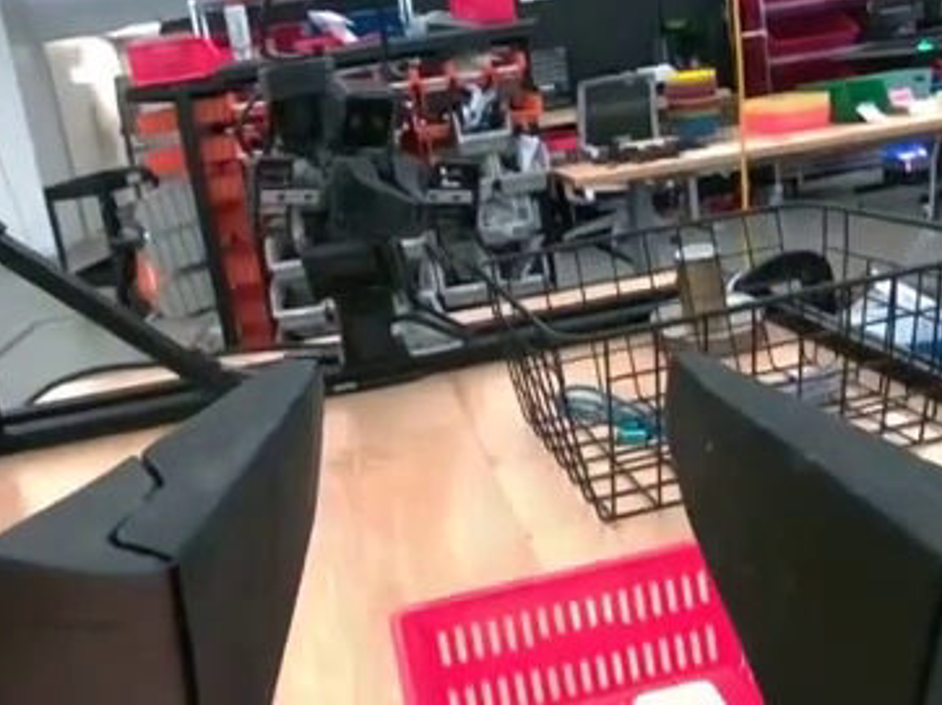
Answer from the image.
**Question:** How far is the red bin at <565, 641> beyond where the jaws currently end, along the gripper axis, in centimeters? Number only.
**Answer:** 16.8

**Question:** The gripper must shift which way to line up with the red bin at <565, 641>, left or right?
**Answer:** right

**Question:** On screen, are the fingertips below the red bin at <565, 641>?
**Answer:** no

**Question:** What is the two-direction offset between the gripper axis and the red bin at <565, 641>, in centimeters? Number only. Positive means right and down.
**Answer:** [5.2, 21.6]

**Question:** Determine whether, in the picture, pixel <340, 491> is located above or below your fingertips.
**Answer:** below

